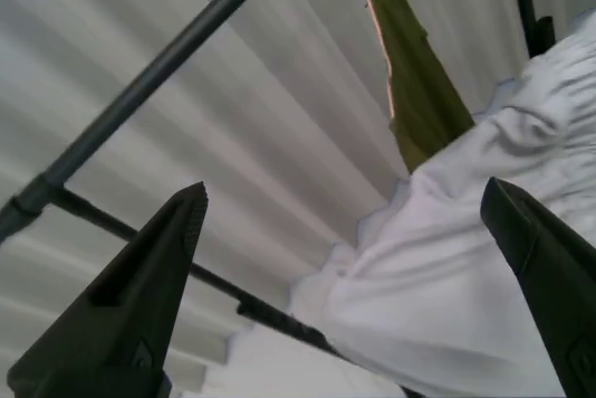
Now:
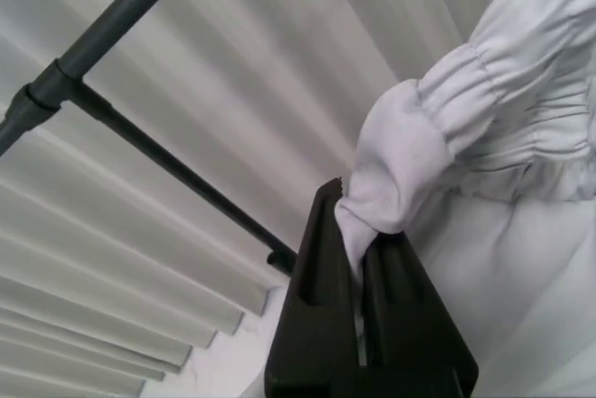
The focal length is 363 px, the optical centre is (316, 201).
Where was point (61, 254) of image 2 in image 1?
[1, 348]
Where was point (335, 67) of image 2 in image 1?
[264, 125]
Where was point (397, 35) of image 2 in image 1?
[315, 92]
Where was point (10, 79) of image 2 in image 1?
out of view
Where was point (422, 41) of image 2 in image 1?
[336, 95]
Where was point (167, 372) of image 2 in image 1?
out of view
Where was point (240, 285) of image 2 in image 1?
[199, 342]
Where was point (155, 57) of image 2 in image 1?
hidden
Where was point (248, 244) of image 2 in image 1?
[203, 299]
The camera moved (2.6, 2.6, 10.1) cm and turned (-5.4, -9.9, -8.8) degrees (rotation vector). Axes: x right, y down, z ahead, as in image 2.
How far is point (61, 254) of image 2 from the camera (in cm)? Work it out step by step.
Match in image 1: (1, 348)
Lens distortion: too large to triangulate
Estimated depth ~ 116.9 cm
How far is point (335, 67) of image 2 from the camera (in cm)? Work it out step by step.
Match in image 1: (264, 125)
Lens distortion: small
Without the rotation = (264, 125) rotated by (5.4, 9.9, 8.8) degrees = (341, 87)
Parallax in y = 87 - 67 = 20 px
Pixels from centre = 87 - 201 = -114 px
Depth = (focal length * move down - pixels from centre * move ahead) / parallax = (363 * 2.6 - (-114) * 10.1) / 20 = (943.8 - (-1151.4)) / 20 = 2095.2 / 20 = 104.8 cm
